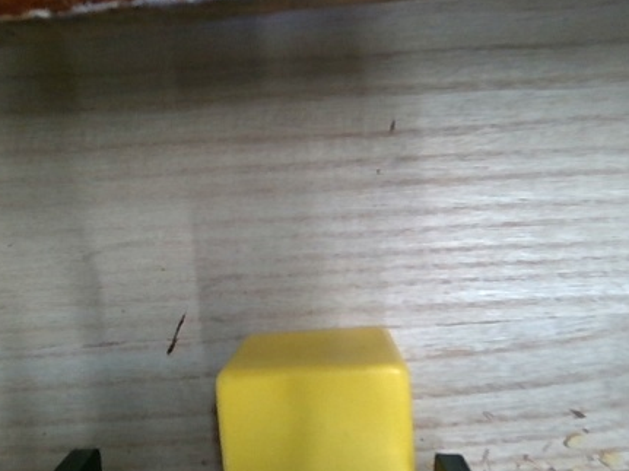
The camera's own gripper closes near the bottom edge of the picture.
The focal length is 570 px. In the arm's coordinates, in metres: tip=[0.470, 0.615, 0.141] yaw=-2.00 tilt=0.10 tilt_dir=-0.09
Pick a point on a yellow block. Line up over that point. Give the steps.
Yellow block: pixel (314, 404)
Going straight down, the gripper lands at: (272, 467)
Error right in the image ≈ 0.013 m
Error up in the image ≈ 0.024 m
Image right, in the arm's axes = (cos(yaw), sin(yaw)) = (cos(-2.00), sin(-2.00)) = (-0.416, -0.909)
Image up, in the arm's axes = (-sin(yaw), cos(yaw)) = (0.909, -0.416)
Move = error right × image right + error up × image up = 0.013 × (-0.416, -0.909) + 0.024 × (0.909, -0.416) = (0.016, -0.022) m
New position = tip + move = (0.470, 0.615) + (0.016, -0.022) = (0.486, 0.593) m
Length of the move = √(0.016² + (-0.022)²) = 0.027 m
Lined up already (within 0.02 m)? 0.027 ≥ 0.02, so no
